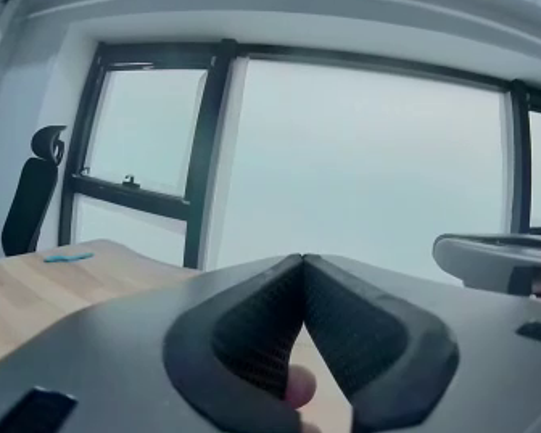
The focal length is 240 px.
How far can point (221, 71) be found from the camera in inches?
41.09

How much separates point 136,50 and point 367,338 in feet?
5.483

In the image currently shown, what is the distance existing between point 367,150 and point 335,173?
195 millimetres

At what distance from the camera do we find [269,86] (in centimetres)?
110.9

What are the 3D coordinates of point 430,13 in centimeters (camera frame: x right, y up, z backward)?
(68.0, 81.2, -64.3)

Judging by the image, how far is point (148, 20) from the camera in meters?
0.872

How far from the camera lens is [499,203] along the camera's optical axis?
100.1 cm

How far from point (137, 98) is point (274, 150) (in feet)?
2.830

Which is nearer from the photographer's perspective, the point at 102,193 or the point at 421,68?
the point at 421,68

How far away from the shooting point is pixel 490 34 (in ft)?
1.994

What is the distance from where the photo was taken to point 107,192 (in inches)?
50.68

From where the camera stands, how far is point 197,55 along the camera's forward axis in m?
1.082

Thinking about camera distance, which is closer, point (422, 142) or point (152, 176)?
point (422, 142)

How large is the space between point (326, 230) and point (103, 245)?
3.149 feet

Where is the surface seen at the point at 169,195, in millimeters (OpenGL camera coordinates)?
(-516, 90, -1226)

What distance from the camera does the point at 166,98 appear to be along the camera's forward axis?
117.4 cm

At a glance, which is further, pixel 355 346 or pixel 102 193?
pixel 102 193
